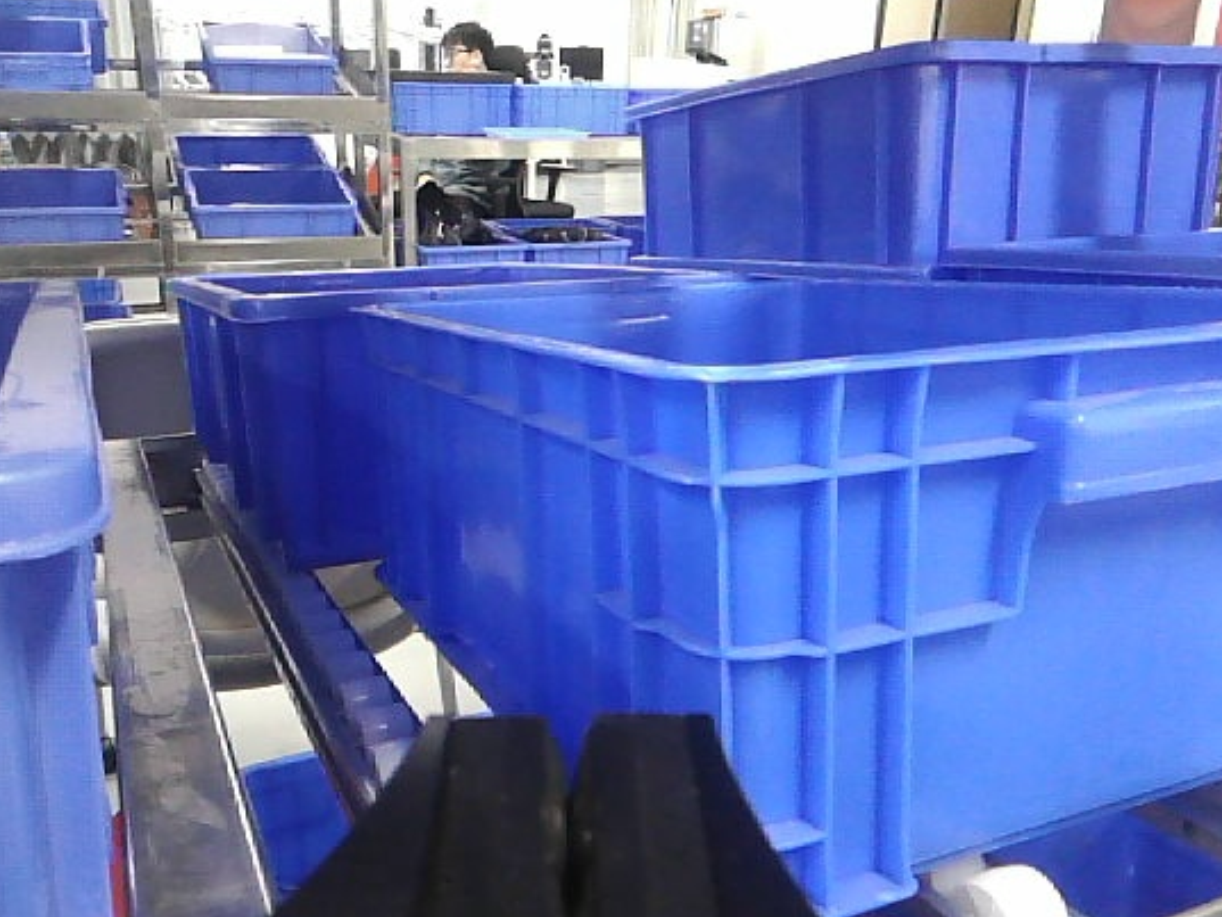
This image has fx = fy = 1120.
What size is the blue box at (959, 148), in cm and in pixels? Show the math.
Physical size ≈ 49.5 cm
Endpoints: (647, 188), (1221, 115)
Size in pixels = √((1221 − 647)² + (188 − 115)²) = 579 px
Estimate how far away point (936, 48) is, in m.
0.768
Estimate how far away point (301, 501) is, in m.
0.664
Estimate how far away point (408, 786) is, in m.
0.098
